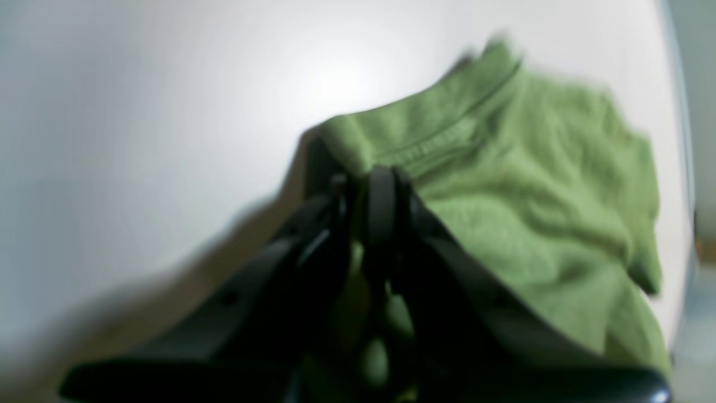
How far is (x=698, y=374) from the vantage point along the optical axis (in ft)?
1.946

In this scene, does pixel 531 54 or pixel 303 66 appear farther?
pixel 531 54

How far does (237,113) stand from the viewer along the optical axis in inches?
3.76

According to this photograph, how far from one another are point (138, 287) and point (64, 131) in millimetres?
43

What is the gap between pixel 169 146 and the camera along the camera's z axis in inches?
3.36

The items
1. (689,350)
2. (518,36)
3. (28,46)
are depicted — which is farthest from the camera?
(689,350)

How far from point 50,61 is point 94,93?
0.011 metres

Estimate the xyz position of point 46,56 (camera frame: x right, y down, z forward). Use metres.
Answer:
(-0.076, -0.035, 0.071)

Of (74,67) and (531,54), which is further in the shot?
(531,54)

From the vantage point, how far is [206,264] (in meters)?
0.092

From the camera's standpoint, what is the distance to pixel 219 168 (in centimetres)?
9.3

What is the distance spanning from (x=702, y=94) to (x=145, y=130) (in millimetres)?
779

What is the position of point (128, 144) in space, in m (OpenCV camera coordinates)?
(-0.062, -0.016, 0.080)

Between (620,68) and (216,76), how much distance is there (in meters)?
0.381

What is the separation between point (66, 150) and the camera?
73 millimetres

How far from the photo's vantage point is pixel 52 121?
0.071 meters

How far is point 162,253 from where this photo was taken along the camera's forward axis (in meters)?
0.085
